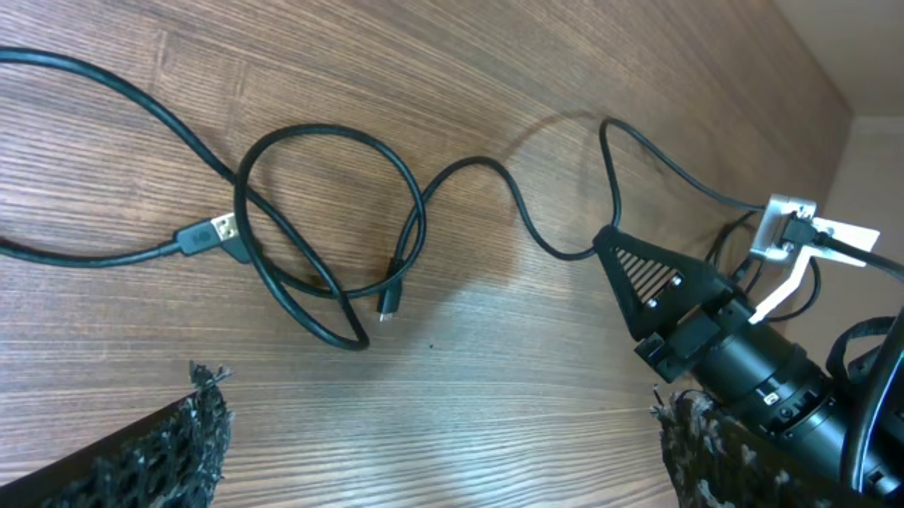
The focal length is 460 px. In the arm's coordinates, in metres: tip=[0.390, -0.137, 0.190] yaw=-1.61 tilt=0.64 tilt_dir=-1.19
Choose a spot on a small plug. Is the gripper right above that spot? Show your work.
Small plug: pixel (390, 295)
Going straight down, the gripper lands at: (258, 258)
Offset right in the image ≈ 0.087 m
Offset up in the image ≈ -0.041 m
Image right, in the arm's axes = (cos(yaw), sin(yaw)) = (cos(-1.61), sin(-1.61)) = (-0.039, -0.999)
Image up, in the arm's axes = (-sin(yaw), cos(yaw)) = (0.999, -0.039)
Move = offset right * image right + offset up * image up = 0.087 * (-0.039, -0.999) + (-0.041) * (0.999, -0.039) = (-0.044, -0.085) m
Goal = tip + move = (0.390, -0.137) + (-0.044, -0.085) = (0.346, -0.222) m
Distance to move = sqrt((-0.044)^2 + (-0.085)^2) = 0.096 m
Lined up (within 0.02 m)? 0.096 >= 0.02, so no
